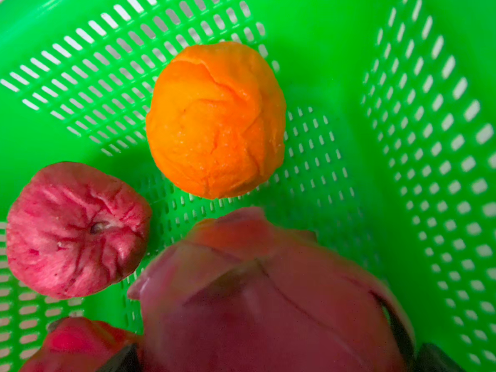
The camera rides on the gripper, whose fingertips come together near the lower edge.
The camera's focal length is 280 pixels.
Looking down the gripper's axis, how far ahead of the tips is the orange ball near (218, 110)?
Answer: around 6 cm
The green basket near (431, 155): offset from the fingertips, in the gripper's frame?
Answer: right 6 cm, up 5 cm and forward 5 cm
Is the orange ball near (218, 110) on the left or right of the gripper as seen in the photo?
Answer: left
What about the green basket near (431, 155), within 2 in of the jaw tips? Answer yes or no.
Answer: no
